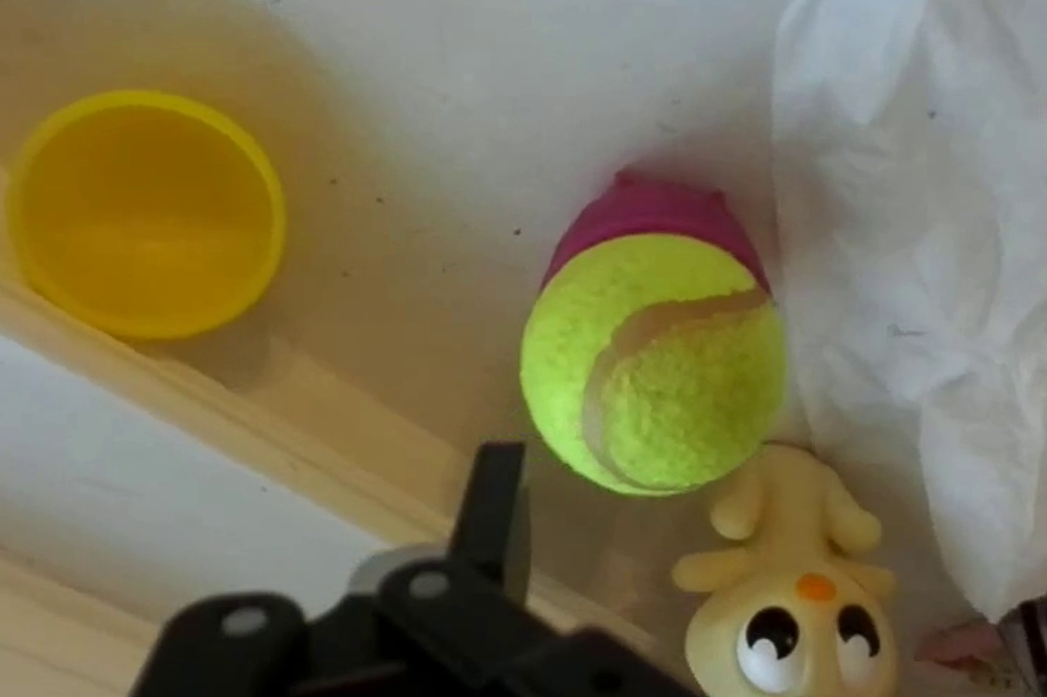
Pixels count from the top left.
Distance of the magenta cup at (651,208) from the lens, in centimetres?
~25.3 centimetres.
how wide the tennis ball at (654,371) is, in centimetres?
~6.0 centimetres.
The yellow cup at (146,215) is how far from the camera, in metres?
~0.266 metres.
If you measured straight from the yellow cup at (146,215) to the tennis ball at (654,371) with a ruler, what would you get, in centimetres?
~14.2 centimetres.
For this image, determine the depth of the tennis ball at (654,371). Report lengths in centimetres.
~22.0 centimetres.
